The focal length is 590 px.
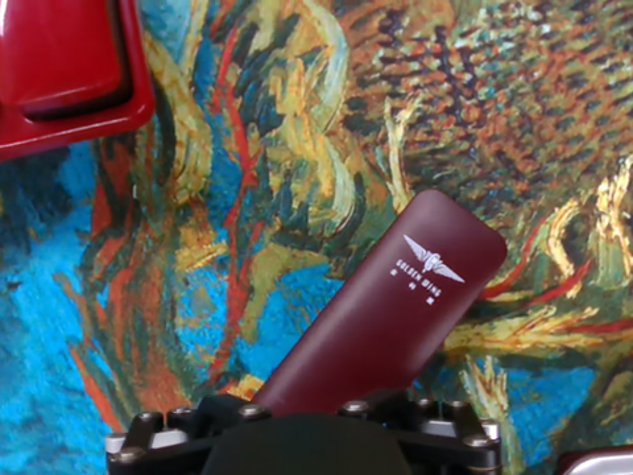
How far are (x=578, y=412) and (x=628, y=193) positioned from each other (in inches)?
4.14

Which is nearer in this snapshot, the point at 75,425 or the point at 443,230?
the point at 443,230

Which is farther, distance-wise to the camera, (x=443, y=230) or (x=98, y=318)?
(x=98, y=318)

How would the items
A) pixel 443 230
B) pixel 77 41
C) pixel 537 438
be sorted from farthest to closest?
pixel 537 438, pixel 443 230, pixel 77 41

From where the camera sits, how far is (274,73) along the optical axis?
28.7 centimetres

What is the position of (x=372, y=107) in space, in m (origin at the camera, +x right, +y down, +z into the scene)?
(0.027, -0.062, 0.287)

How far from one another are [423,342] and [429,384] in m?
0.051

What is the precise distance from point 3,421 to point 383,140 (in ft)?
0.748

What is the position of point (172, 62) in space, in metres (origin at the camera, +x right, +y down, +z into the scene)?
(-0.070, -0.084, 0.288)

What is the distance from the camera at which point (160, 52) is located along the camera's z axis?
11.36 inches

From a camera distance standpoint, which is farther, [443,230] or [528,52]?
[528,52]

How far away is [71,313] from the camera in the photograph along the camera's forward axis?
286mm

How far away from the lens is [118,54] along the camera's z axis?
0.732 ft

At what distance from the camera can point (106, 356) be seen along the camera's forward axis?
0.285m

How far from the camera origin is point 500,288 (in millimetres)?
283

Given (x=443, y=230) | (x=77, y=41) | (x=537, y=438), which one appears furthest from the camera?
(x=537, y=438)

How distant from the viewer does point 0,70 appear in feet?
0.716

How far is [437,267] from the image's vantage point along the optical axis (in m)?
0.240

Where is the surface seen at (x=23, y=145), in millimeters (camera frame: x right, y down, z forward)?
(-118, -37, 239)

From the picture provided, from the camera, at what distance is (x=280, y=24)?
0.943 feet

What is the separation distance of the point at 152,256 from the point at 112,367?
0.056 m

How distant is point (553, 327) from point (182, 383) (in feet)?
0.581

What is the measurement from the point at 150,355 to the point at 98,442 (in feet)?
0.161
